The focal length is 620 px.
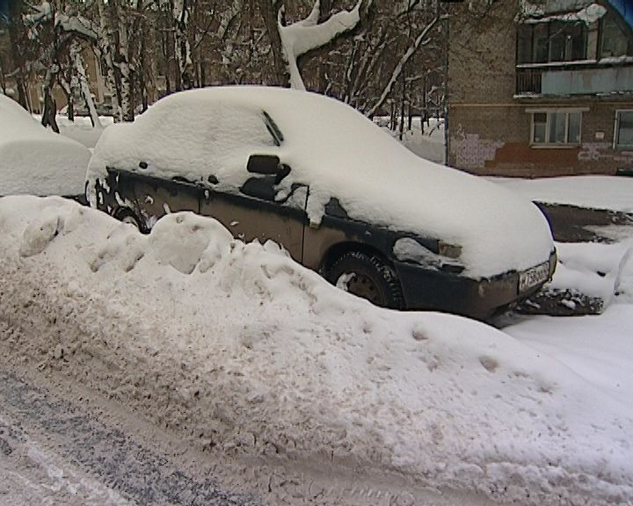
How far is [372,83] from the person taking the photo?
2052 centimetres

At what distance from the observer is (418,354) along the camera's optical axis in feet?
9.44

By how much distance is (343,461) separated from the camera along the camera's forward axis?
8.41 ft

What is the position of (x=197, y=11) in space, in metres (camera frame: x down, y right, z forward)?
(-6.50, -3.21, 16.81)

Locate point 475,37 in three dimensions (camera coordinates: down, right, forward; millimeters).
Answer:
(-6616, 4865, 19141)

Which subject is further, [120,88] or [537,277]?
[120,88]

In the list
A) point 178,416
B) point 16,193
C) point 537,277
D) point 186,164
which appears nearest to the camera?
point 178,416

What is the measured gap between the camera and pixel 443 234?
4094mm

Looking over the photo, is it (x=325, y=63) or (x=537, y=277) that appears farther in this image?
(x=325, y=63)

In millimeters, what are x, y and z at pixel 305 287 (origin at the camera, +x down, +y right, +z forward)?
(186, -59, 3340)

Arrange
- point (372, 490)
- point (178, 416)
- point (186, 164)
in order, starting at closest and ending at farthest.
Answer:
point (372, 490)
point (178, 416)
point (186, 164)

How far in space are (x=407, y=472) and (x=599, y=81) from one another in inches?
704

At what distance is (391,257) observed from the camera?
4.28m

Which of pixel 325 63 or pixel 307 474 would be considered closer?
pixel 307 474

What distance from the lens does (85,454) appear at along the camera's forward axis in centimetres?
285

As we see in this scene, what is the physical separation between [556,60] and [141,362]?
1875cm

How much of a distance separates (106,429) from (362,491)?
4.37 ft

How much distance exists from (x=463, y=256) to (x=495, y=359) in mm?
1325

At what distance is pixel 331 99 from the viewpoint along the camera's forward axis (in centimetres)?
599

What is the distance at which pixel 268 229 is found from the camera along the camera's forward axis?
4.89m

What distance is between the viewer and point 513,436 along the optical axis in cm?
249

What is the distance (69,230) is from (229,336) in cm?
175

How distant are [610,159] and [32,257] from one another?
17.7 m
